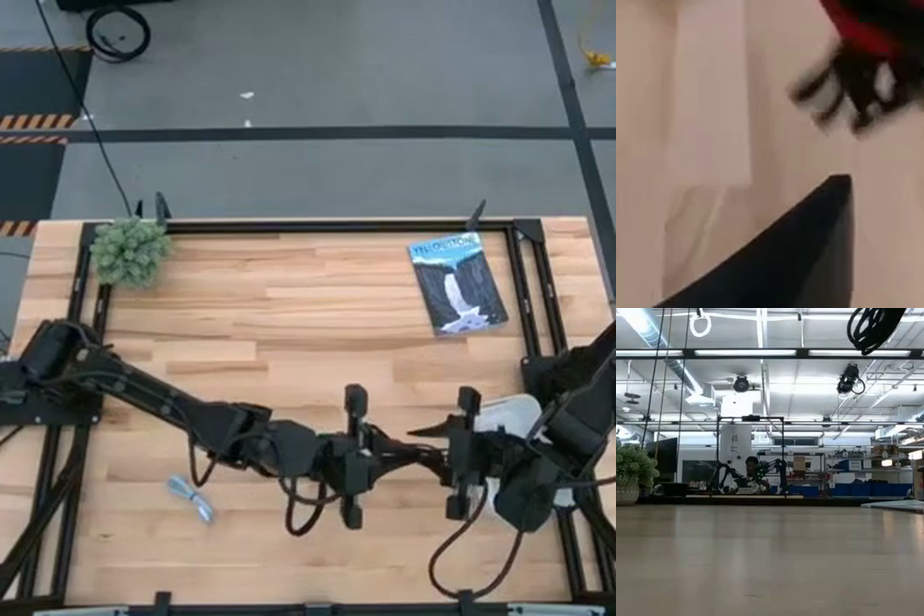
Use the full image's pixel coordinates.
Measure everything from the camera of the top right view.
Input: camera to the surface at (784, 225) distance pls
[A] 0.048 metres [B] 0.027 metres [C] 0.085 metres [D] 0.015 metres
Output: C
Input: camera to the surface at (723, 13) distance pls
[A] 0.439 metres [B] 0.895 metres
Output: A
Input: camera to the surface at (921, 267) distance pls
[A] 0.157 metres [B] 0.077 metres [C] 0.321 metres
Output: C
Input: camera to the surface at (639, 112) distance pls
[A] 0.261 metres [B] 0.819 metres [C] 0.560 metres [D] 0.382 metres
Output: D
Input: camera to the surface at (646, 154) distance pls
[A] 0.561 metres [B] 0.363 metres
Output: B
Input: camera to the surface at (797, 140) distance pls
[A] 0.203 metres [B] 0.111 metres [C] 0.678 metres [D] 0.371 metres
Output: D
